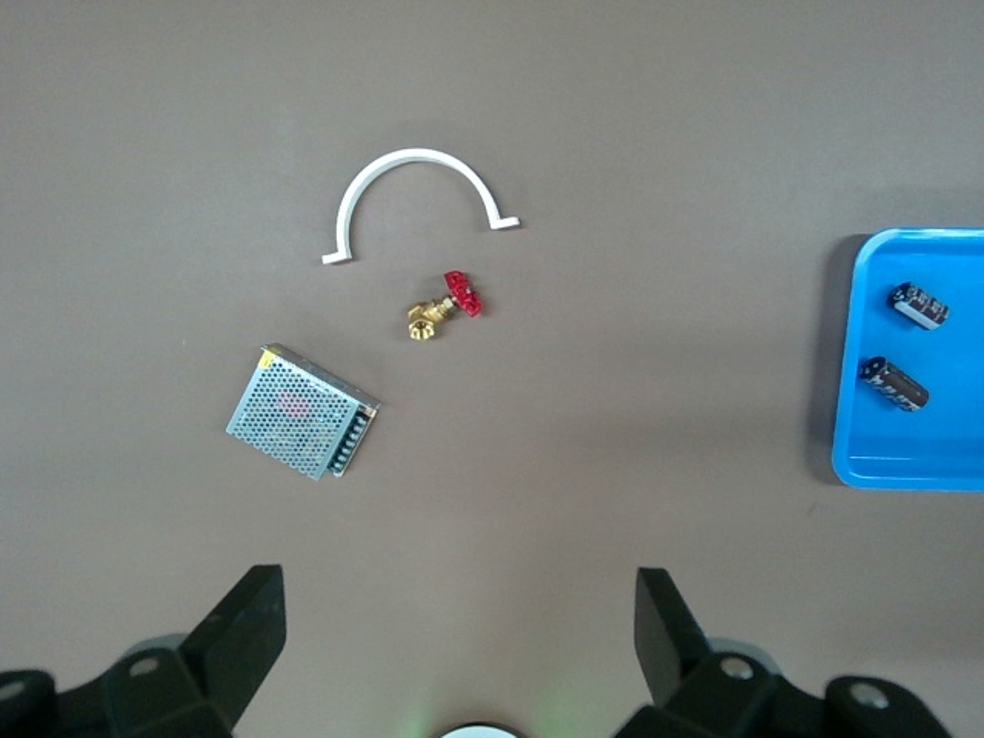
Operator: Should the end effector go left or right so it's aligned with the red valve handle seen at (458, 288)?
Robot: Left.
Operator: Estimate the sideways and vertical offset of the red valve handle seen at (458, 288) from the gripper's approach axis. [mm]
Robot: 27mm left and 110mm up.
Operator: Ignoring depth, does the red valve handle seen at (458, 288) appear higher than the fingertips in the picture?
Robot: Yes.
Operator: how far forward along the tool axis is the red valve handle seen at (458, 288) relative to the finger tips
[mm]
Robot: About 422mm.
